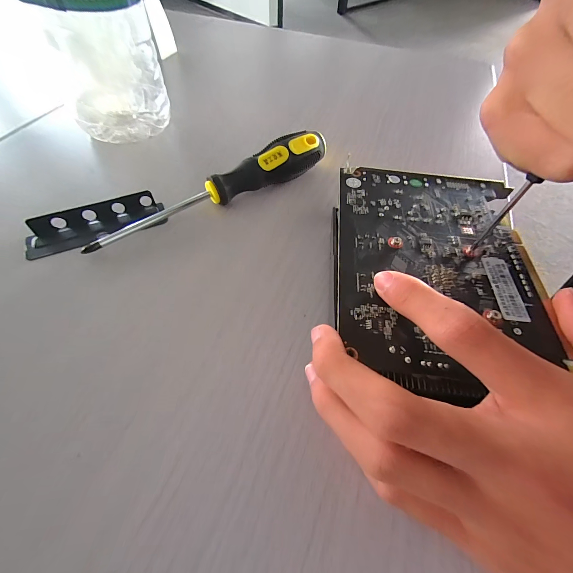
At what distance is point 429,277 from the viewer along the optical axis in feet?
0.50

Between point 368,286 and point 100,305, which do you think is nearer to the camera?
point 368,286

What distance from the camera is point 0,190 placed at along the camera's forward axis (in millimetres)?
278

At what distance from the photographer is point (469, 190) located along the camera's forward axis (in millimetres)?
197

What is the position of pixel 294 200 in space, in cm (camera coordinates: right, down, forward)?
(0.6, -7.1, 23.7)

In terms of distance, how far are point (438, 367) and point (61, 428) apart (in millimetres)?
177

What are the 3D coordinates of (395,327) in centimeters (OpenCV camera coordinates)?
(5.2, 1.9, 13.6)

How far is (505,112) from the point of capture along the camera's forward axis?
0.11 m

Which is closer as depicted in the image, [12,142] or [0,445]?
[0,445]

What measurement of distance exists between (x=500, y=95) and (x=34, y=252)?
0.28m

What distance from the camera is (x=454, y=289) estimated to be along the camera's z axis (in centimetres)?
15.0

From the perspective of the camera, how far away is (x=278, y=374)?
15.3 cm

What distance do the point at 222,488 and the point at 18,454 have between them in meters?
0.10

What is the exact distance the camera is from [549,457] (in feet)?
0.30

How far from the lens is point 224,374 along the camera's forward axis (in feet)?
0.49

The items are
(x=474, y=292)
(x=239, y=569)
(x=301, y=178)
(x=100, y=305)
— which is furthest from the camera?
(x=301, y=178)

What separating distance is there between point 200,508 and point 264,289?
11.3cm

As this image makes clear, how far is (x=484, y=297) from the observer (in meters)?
0.15

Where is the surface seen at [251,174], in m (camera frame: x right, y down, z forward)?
(-0.027, -0.087, 0.224)

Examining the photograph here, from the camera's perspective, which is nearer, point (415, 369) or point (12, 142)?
point (415, 369)

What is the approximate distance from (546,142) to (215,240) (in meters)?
0.18

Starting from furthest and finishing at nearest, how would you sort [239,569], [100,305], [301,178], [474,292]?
[301,178] → [100,305] → [474,292] → [239,569]

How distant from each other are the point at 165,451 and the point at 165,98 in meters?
0.30
